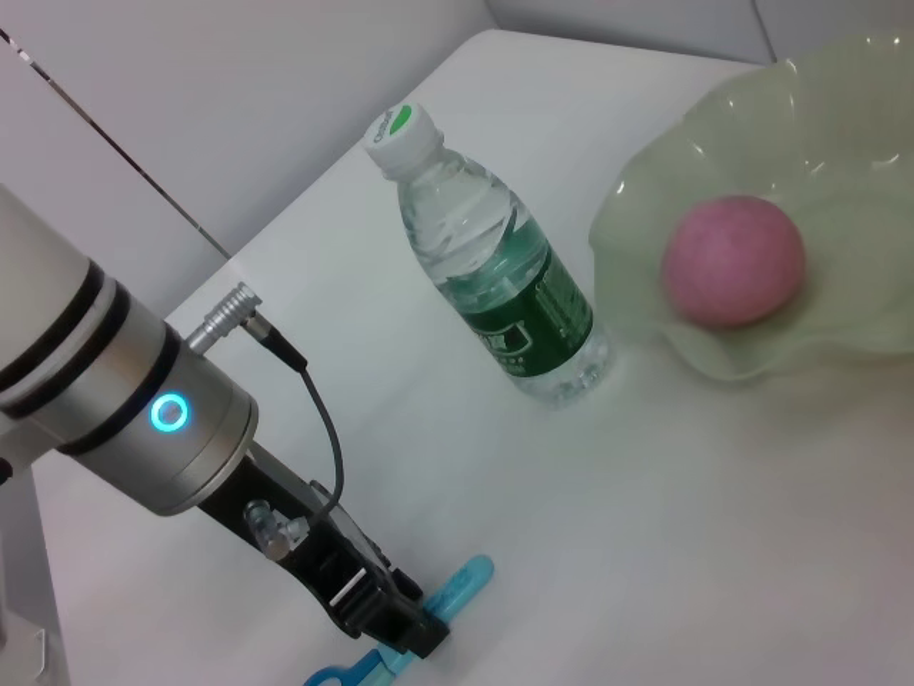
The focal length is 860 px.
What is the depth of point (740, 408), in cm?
40.6
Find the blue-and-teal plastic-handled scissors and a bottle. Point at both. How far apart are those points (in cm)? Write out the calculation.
Blue-and-teal plastic-handled scissors: pixel (382, 663), depth ≈ 41.0 cm
Bottle: pixel (480, 246), depth ≈ 40.3 cm
Offset in the image plane ≈ 20.1 cm
Depth offset = 41.0 - 40.3 = 0.7 cm
Total distance = √(offset in the image plane² + depth offset²) = √(20.1² + 0.7²) = 20.1 cm
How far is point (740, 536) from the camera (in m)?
0.362
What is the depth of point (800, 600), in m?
0.332
